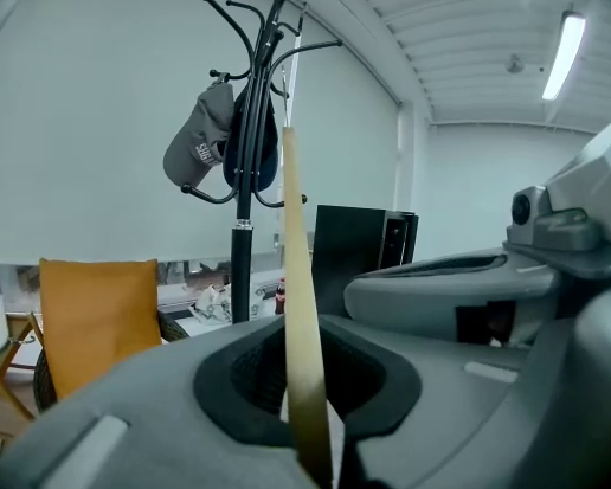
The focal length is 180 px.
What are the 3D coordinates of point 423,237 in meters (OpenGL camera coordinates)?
(1.923, 0.090, -2.630)

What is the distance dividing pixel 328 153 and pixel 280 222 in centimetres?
62.1

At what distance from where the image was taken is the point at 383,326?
85 millimetres

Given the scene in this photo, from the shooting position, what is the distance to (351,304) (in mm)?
101

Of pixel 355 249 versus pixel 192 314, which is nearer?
pixel 355 249

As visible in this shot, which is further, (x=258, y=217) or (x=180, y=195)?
(x=258, y=217)

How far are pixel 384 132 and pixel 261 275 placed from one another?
77.26 inches

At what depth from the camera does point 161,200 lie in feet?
1.949

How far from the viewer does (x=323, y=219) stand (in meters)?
0.876

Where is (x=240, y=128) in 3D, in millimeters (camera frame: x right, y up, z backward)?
(-146, 261, -342)

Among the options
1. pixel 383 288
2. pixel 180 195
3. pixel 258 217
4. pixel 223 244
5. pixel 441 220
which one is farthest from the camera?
pixel 441 220

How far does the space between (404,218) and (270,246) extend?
0.758 metres

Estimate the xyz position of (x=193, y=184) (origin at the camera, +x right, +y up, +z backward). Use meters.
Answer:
(-0.284, 0.150, -0.392)

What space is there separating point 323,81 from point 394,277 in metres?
1.507

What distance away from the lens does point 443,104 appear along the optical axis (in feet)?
6.347

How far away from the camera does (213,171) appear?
710mm

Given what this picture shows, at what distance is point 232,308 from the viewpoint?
44.2 centimetres

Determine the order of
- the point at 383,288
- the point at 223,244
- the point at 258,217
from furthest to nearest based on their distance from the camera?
1. the point at 258,217
2. the point at 223,244
3. the point at 383,288

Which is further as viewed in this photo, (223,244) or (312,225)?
(312,225)

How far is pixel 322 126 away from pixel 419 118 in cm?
202.5

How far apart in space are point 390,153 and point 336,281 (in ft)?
5.883

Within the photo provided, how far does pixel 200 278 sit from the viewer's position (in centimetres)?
104.4

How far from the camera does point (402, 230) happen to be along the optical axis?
0.923 meters
